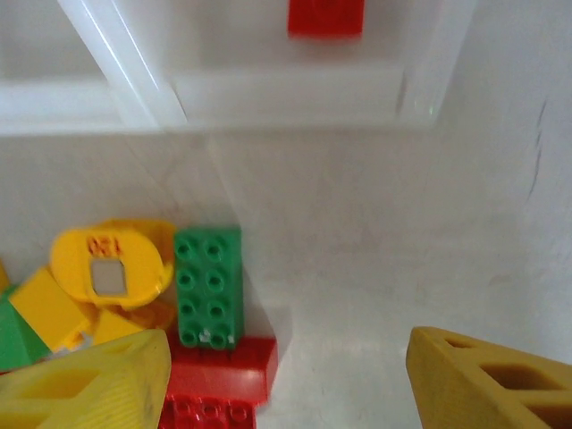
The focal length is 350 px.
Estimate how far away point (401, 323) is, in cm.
18.8
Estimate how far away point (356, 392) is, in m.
0.199
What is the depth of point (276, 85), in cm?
13.8
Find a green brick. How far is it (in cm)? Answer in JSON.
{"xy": [207, 252], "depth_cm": 17.5}
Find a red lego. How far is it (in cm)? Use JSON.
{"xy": [324, 20], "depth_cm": 14.7}
